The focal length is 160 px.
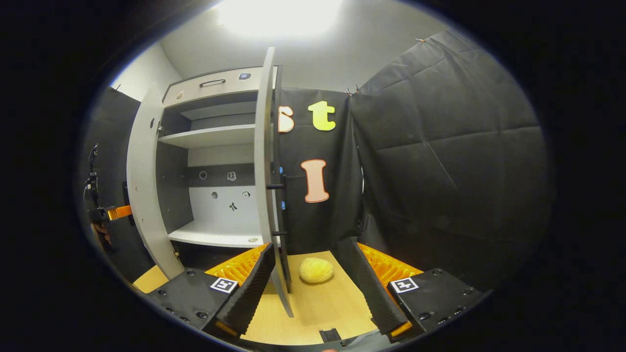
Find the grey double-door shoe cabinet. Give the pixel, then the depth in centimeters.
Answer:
(215, 142), 57.8 centimeters

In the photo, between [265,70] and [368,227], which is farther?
[368,227]

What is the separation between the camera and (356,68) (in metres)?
1.128

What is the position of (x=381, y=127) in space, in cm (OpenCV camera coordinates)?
(36.5, -31.8, 75.3)

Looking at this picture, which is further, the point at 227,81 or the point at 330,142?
the point at 330,142

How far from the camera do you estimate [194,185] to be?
661mm

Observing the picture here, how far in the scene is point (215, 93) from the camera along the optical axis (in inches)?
15.72

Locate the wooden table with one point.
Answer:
[313,313]

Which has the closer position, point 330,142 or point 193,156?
point 193,156

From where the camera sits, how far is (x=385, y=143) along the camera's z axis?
730mm

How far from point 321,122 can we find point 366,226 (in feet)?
2.972

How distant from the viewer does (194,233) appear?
504 millimetres

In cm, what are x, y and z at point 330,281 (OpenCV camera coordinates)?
(8.0, 56.2, 61.0)

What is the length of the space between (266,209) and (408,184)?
24.61 inches

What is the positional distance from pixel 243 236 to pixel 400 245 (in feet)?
2.504

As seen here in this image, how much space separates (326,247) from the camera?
1.087 metres

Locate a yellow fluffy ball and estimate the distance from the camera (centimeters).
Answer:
(316,270), 61.1 centimeters

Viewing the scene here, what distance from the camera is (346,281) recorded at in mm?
593

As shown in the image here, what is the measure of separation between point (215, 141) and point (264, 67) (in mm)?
478

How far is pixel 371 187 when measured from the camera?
37.40 inches
